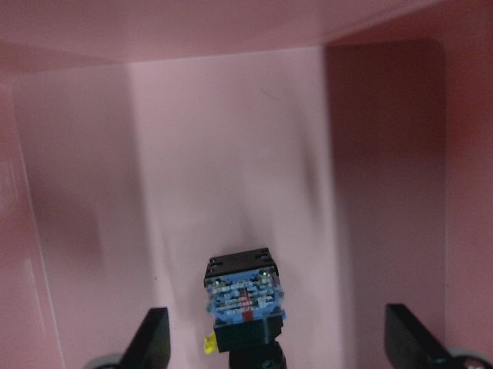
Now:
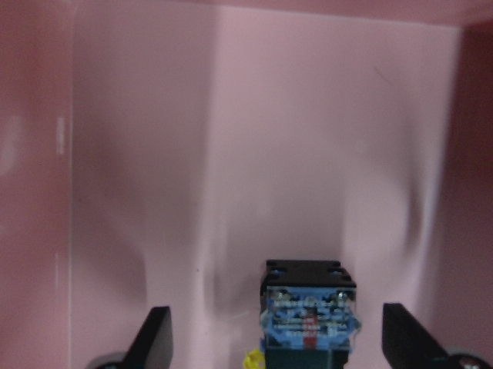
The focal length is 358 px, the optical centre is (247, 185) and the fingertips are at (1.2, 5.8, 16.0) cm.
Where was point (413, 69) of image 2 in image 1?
[292, 85]
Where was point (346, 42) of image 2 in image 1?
[236, 74]
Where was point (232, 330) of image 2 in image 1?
[195, 322]
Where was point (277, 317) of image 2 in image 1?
[218, 301]
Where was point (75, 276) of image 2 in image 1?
[53, 294]
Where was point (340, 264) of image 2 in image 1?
[268, 250]
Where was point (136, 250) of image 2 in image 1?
[101, 267]
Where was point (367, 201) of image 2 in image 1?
[279, 196]
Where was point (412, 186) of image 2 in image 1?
[309, 177]
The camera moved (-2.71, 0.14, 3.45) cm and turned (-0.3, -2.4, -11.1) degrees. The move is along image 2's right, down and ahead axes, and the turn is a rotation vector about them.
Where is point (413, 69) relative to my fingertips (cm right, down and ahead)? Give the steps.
In image 1: (292, 85)
Lens distortion: small
Without the rotation = (292, 85) rotated by (0.3, 2.4, 11.1) degrees = (326, 94)
Parallax in x = 326 - 413 = -87 px
Pixels from centre = 326 - 247 = 79 px
Depth = (focal length * move right - pixels from centre * move ahead) / parallax = (358 * (-2.71) - 79 * 3.45) / (-87) = (-970.18 - 272.55) / (-87) = -1242.73 / (-87) = 14.3 cm
Right of the camera = (x - centre x) * depth / focal length = (413 - 247) * 14.3 / 358 = 6.6 cm
Down from the camera = (y - centre y) * depth / focal length = (69 - 185) * 14.3 / 358 = -4.6 cm
Offset = (right, down, depth) - fingertips = (6.6, -4.6, 14.3) - (1.2, 5.8, 16.0) = (5.4, -10.4, -1.7) cm
Between the fingers? no
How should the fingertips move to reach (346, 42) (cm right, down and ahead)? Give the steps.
In image 1: (236, 74)
Lens distortion: small
Without the rotation = (236, 74) rotated by (0.3, 2.4, 11.1) degrees = (273, 73)
Parallax in x = 273 - 346 = -73 px
Pixels from centre = 273 - 247 = 26 px
Depth = (focal length * move right - pixels from centre * move ahead) / parallax = (358 * (-2.71) - 26 * 3.45) / (-73) = (-970.18 - 89.7) / (-73) = -1059.88 / (-73) = 14.5 cm
Right of the camera = (x - centre x) * depth / focal length = (346 - 247) * 14.5 / 358 = 4.0 cm
Down from the camera = (y - centre y) * depth / focal length = (42 - 185) * 14.5 / 358 = -5.8 cm
Offset = (right, down, depth) - fingertips = (4.0, -5.8, 14.5) - (1.2, 5.8, 16.0) = (2.8, -11.6, -1.5) cm
Between the fingers? no
